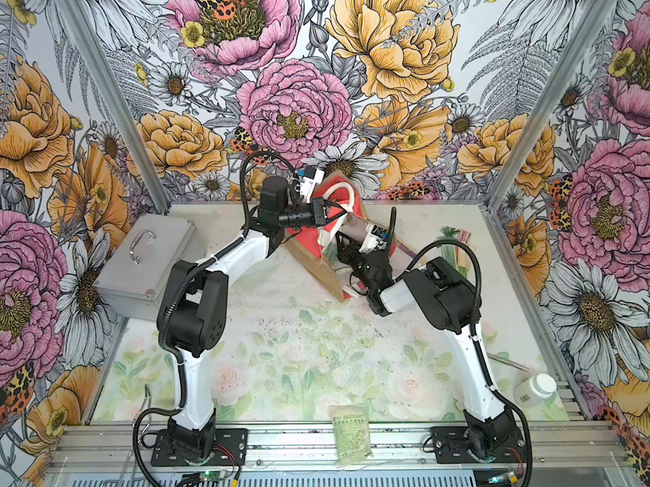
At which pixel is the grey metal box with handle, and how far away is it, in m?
(161, 243), 0.924 m
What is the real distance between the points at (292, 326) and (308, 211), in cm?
33.5
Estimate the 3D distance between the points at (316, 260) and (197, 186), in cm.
60.8
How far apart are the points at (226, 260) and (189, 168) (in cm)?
68.0
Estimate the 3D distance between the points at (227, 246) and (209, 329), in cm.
15.3
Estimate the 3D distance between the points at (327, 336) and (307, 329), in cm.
5.9
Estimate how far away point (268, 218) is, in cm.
76.8
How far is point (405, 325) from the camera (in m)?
0.94
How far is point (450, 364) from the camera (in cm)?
87.2
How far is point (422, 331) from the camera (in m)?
0.93
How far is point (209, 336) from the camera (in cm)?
54.3
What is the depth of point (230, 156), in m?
1.12
